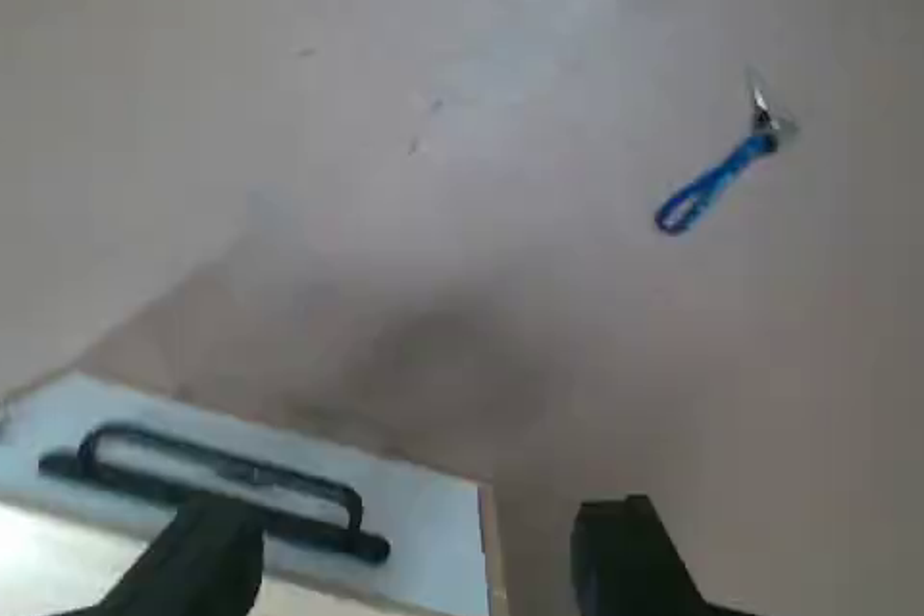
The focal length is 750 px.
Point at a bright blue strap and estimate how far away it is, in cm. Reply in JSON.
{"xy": [690, 203], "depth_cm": 56.5}
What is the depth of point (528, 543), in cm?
60.6
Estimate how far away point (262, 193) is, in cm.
56.1
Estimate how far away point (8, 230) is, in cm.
56.3
